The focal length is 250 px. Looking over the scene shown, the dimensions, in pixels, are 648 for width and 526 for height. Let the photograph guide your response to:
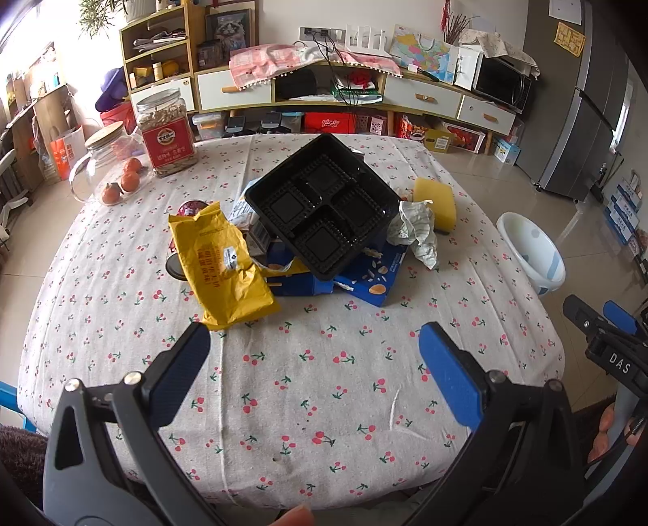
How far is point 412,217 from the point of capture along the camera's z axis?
0.219m

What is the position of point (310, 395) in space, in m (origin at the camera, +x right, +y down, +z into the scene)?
(-0.003, 0.118, 0.183)

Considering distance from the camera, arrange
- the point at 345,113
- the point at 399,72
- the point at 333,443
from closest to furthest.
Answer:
the point at 333,443 < the point at 399,72 < the point at 345,113

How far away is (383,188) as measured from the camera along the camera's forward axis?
23.7 centimetres

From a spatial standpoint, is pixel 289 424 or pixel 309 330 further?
pixel 309 330

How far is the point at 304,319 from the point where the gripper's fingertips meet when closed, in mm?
105

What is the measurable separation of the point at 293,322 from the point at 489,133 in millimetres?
1750

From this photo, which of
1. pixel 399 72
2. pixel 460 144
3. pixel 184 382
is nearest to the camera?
pixel 184 382

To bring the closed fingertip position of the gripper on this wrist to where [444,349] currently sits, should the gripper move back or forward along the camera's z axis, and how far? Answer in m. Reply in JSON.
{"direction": "back", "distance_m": 0.047}

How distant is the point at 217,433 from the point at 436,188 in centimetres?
40.1

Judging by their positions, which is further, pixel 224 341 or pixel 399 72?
pixel 399 72

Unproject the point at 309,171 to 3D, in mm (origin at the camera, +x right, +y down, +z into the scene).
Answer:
(-4, -87, 252)

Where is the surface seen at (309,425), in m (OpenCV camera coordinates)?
(-0.003, 0.137, 0.165)

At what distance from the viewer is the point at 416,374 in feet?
0.638

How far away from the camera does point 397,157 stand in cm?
44.4

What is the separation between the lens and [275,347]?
0.212 metres

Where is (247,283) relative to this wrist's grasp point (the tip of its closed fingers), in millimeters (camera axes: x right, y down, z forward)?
(-59, -8, 87)

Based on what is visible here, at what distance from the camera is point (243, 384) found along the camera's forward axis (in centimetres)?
18.4

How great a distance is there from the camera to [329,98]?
3.472 ft

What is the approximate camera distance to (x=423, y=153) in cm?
48.3

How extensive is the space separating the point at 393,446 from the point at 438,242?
0.251 m

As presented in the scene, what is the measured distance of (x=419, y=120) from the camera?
1178mm

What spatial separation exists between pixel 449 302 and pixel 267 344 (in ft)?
0.651

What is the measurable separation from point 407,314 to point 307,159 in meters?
0.191

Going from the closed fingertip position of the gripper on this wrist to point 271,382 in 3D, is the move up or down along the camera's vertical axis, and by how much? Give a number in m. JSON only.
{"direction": "down", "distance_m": 0.074}

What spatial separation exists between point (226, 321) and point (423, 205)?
217 mm

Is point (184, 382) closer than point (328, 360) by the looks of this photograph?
Yes
